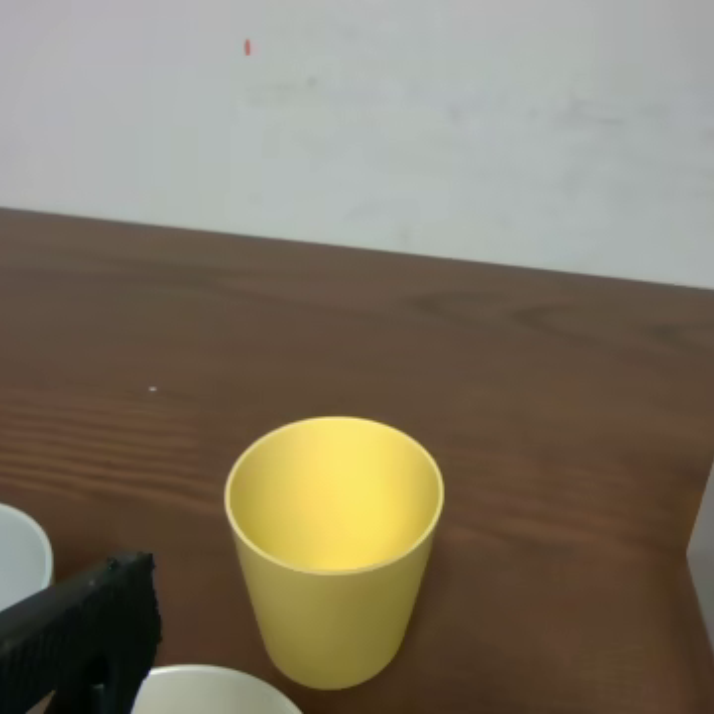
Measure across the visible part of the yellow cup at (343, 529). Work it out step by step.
Actual span ~ 10.0 cm
Opposite edges: (313, 418), (382, 669)
Span in the image = sqrt((382 - 313)**2 + (669 - 418)**2) = 260 px
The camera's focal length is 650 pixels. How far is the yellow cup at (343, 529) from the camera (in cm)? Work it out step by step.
Distance from the camera = focal length * actual span / span in the image = 650 * 10.0 / 260 = 25.0 cm
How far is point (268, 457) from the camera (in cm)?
24.4
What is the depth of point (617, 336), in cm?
51.7
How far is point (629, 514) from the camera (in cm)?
34.6
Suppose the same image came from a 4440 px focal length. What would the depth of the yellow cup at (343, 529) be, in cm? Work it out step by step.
Distance from the camera = focal length * actual span / span in the image = 4440 * 10.0 / 260 = 170.8 cm
